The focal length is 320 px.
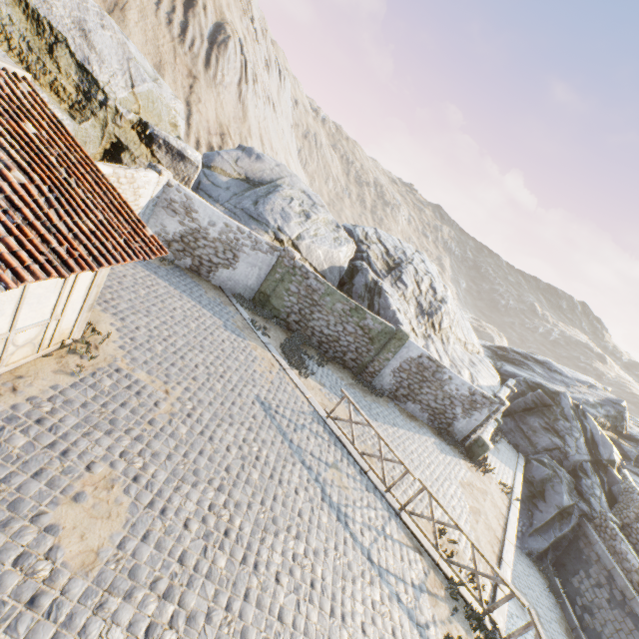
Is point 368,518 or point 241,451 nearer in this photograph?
point 241,451

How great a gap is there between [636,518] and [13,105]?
96.0 feet

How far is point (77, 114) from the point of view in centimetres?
1100

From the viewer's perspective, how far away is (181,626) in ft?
15.4

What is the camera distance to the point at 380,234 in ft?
83.4

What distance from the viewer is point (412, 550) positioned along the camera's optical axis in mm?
8602

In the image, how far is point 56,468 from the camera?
211 inches

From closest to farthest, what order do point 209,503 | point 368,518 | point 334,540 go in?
point 209,503 < point 334,540 < point 368,518

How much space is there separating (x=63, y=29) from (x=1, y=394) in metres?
12.5

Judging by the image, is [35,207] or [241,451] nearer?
[35,207]

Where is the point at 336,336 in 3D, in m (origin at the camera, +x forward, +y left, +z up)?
(15.16, -0.83, -0.83)

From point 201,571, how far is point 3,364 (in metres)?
5.24

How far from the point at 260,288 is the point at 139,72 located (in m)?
9.93

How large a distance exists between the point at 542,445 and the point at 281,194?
882 inches

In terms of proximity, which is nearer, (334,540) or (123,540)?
(123,540)

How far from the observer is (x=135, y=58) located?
1308cm

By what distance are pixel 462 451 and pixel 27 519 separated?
15.9 meters

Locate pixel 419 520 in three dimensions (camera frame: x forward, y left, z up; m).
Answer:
(9.75, -3.06, -6.14)

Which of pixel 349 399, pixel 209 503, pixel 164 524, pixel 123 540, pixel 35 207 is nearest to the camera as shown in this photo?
pixel 35 207

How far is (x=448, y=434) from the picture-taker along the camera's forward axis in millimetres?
16109

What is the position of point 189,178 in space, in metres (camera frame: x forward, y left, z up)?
(14.14, 5.77, 6.25)

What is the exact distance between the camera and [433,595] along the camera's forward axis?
7820 millimetres

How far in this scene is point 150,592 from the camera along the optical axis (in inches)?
189
